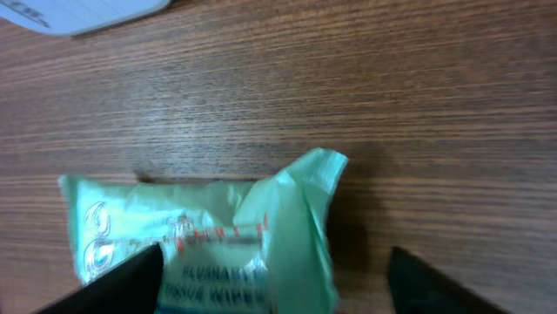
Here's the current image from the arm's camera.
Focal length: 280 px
Judging by the wrist camera, the tool tip reaches alignment with the pale teal tissue pack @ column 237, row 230 by moving up.
With respect to the fingers, the pale teal tissue pack is located on the left.
In camera coordinates, the pale teal tissue pack has a depth of nine centimetres.
